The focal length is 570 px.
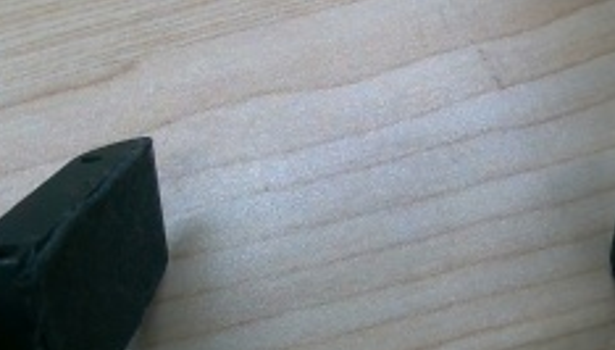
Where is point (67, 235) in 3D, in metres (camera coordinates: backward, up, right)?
(-0.068, -0.007, -0.027)

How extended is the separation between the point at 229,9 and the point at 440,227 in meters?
0.065

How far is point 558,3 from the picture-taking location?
0.397 ft

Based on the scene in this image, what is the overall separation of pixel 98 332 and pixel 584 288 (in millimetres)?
77

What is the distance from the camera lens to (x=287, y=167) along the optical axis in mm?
108

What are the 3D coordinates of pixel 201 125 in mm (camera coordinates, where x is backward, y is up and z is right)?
(-113, 10, -20)

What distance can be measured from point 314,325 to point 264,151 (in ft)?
0.112

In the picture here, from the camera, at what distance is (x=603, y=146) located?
4.17 inches

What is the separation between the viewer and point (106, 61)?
121 mm

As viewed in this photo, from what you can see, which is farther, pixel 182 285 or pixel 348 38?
pixel 348 38

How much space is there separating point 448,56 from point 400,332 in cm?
5.7

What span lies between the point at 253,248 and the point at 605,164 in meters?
0.068

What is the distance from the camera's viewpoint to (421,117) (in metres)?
0.111

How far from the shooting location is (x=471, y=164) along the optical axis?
10.6cm

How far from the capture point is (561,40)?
117 millimetres

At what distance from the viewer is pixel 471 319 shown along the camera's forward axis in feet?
0.308

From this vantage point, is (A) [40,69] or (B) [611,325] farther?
(A) [40,69]

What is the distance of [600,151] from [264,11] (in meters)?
0.075

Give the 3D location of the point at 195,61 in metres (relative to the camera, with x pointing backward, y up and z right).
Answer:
(-0.120, 0.023, -0.023)

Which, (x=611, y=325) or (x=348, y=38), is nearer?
(x=611, y=325)

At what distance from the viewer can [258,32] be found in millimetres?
122
